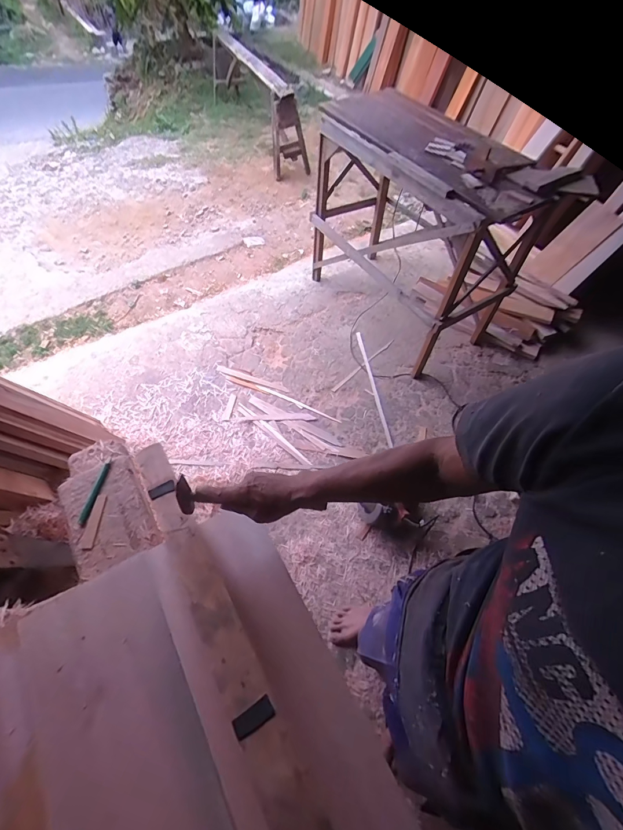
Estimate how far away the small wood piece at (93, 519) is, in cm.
67.8
